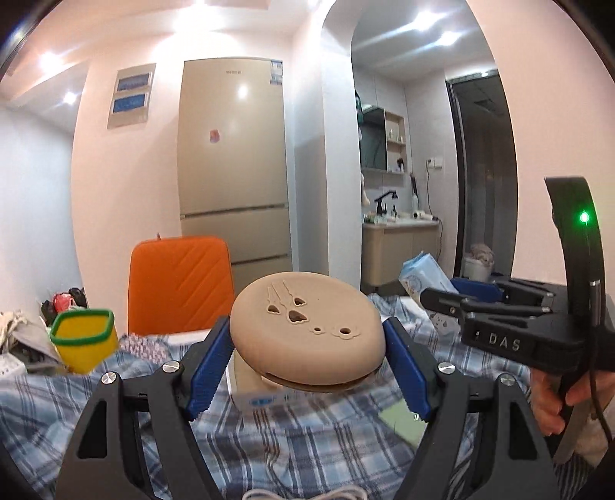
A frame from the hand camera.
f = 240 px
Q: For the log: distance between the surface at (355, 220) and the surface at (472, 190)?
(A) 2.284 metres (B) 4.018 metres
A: (A)
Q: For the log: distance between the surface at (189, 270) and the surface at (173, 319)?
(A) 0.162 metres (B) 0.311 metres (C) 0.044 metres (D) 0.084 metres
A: (A)
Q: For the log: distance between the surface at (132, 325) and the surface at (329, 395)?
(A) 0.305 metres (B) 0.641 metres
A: (B)
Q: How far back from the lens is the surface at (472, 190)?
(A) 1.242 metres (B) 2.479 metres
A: (B)
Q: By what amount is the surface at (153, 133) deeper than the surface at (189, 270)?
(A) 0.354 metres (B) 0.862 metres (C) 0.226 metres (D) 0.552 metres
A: (D)
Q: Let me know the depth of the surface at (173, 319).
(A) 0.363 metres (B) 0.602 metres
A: (B)
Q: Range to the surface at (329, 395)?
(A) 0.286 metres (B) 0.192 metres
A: (A)
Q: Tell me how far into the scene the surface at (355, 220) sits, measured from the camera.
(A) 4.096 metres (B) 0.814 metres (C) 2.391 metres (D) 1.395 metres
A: (D)
